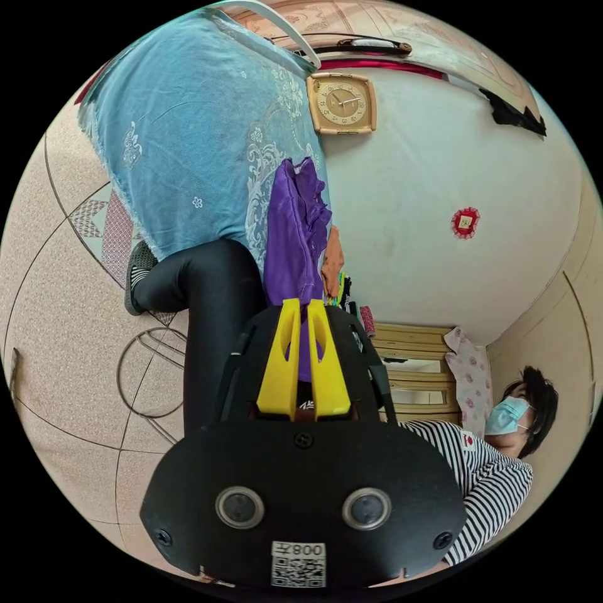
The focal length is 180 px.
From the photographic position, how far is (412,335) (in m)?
2.16

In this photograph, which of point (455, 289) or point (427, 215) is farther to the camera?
point (455, 289)

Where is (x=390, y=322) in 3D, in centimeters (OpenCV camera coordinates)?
(124.8, 21.0, 237.5)

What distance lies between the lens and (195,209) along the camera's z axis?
11.64 inches

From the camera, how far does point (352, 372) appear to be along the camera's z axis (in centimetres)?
7.5

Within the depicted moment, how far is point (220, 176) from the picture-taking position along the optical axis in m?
0.26

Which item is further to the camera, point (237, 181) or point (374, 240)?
point (374, 240)

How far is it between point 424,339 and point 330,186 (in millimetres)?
2199

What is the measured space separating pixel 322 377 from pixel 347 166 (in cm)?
142.7

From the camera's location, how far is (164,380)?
28.50 inches

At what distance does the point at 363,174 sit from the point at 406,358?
2086 millimetres

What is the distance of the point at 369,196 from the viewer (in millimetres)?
1148

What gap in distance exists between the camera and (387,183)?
3.345 feet

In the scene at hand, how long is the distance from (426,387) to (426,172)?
2.25 meters

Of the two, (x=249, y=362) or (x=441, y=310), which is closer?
(x=249, y=362)

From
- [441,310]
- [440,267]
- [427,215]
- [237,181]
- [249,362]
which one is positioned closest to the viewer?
[249,362]

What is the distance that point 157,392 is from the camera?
68.3cm

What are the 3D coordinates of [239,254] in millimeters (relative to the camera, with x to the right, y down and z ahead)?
(-134, -109, 338)

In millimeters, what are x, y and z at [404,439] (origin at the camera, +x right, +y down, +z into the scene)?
(34, 45, 44)

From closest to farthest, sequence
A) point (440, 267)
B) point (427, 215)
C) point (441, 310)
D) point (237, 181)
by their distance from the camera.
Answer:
point (237, 181), point (427, 215), point (440, 267), point (441, 310)

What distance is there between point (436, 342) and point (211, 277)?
2.69 metres

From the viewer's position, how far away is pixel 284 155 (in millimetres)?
477
